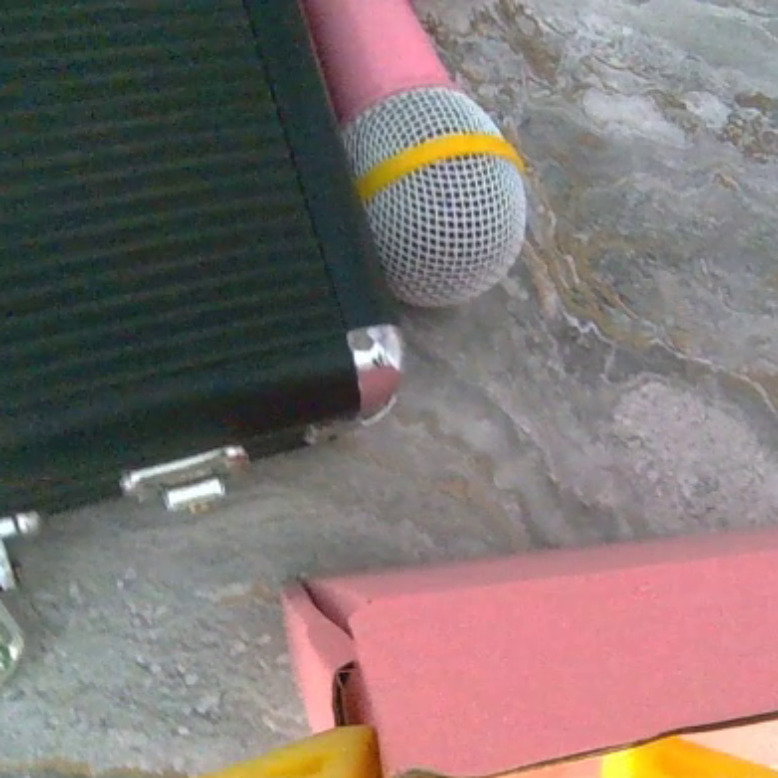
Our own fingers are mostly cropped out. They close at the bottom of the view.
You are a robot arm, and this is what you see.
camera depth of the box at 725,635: 0.108 meters
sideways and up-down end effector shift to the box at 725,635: Right by 0.033 meters / up by 0.006 meters
